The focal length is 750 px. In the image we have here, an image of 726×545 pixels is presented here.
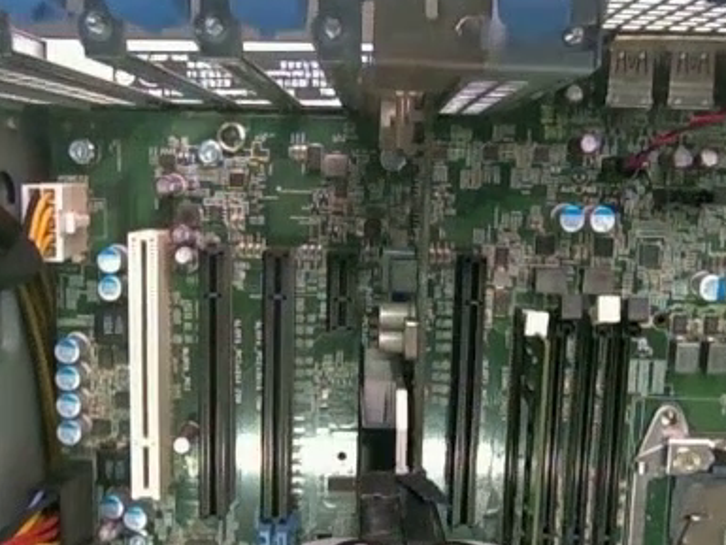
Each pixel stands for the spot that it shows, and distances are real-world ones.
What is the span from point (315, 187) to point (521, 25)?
0.421 ft

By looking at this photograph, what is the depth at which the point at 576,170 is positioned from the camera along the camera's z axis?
0.236m

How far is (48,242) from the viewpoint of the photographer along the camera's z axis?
214 millimetres

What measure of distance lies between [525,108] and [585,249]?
49 mm

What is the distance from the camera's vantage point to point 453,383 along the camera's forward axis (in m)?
0.243

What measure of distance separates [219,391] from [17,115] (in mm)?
108

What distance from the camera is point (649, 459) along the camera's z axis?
24.6 cm

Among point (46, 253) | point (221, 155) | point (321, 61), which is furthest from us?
point (221, 155)

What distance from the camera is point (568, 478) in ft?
0.809

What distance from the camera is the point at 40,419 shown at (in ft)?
0.823

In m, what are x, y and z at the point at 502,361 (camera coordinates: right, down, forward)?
(0.046, 0.029, 0.243)

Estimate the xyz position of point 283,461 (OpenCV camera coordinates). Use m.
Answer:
(-0.026, 0.063, 0.248)

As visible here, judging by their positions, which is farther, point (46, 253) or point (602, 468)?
point (602, 468)

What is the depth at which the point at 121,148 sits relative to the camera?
23.8cm

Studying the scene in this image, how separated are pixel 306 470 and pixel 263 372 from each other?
36 mm

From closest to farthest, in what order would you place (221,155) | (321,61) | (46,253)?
(321,61) < (46,253) < (221,155)

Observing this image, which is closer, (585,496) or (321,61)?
(321,61)

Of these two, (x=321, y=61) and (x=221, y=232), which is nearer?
(x=321, y=61)

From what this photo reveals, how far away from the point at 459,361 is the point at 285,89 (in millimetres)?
107

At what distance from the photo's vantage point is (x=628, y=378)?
24.3 cm

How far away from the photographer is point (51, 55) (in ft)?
0.461

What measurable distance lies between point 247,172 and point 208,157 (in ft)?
0.044

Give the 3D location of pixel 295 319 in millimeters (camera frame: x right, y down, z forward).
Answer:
(-22, 15, 243)
